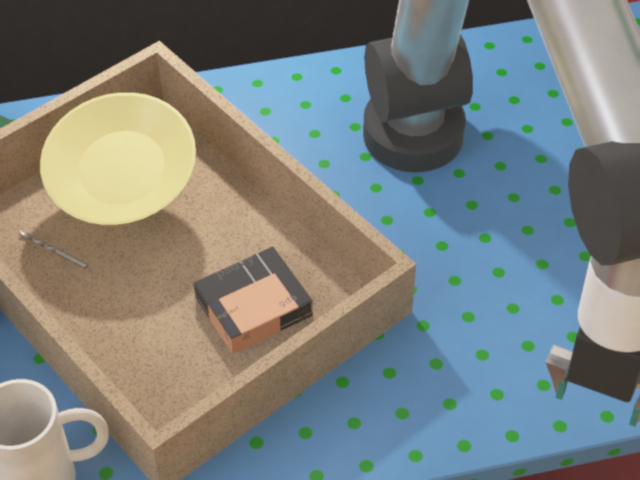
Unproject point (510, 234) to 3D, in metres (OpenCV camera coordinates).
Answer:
(0.193, -0.006, 1.343)

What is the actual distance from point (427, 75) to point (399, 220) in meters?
0.15

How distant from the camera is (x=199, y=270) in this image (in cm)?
131.1

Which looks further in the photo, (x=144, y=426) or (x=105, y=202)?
(x=105, y=202)

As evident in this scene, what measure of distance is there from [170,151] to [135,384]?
24.2 cm

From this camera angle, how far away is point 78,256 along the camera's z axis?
1.32 metres

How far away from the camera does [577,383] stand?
1014 mm

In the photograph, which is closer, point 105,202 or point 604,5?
point 604,5

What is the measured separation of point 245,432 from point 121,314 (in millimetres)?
180

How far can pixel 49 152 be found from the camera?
1313 millimetres

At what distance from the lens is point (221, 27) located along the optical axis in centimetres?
166.1

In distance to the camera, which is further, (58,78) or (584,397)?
(58,78)

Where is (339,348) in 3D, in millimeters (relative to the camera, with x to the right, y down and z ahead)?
(18, 100, 1223)

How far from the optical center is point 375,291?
120.4cm

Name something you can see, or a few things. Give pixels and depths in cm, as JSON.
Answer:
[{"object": "box", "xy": [253, 299], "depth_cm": 125.6}, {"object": "mug", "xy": [48, 449], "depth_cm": 108.9}]

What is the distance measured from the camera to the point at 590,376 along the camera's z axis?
1.00m

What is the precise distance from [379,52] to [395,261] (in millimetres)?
226

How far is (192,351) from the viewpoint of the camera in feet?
4.10
